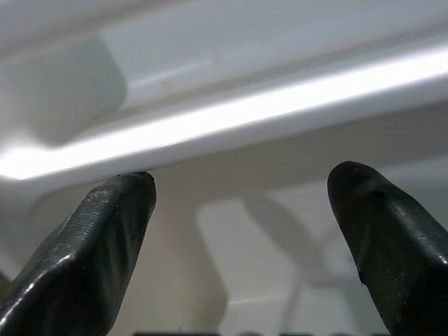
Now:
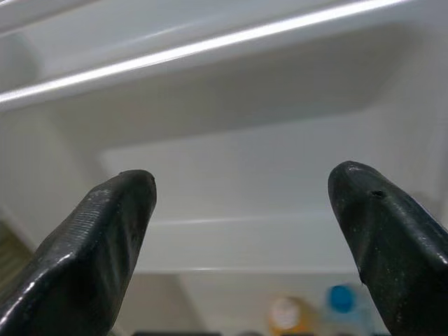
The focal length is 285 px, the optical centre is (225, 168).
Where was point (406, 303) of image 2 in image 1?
on the gripper
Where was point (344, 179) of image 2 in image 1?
on the gripper
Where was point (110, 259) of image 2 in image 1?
on the gripper
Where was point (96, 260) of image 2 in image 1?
on the gripper
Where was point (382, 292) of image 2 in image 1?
on the gripper
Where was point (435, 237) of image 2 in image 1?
on the gripper
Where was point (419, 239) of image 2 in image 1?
on the gripper
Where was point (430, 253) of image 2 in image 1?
on the gripper
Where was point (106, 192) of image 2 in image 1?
on the gripper
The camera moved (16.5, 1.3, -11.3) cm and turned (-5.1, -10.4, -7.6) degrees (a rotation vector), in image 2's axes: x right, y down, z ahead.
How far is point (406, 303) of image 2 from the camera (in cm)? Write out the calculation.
In image 1: it moves with the camera, so can't triangulate
Estimated depth ≈ 6.4 cm
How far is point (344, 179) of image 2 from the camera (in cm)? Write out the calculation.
In image 1: it moves with the camera, so can't triangulate
Estimated depth ≈ 9.0 cm
